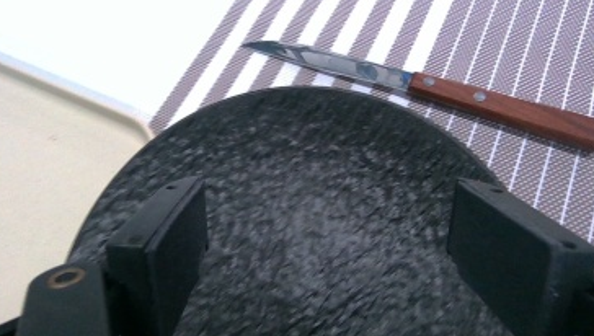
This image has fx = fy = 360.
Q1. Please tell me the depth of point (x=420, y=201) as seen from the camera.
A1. 16.4 centimetres

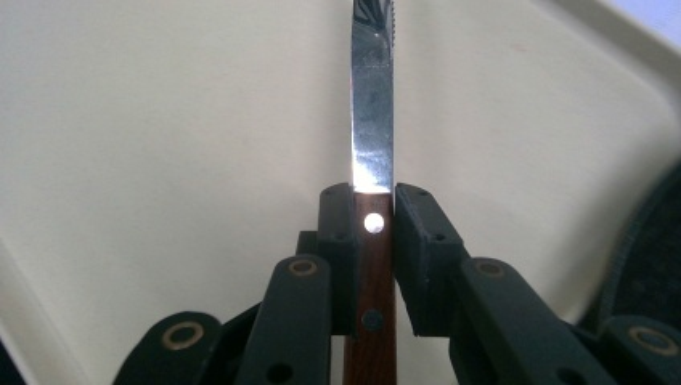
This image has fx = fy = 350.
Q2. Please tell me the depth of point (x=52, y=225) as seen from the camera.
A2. 15.6 centimetres

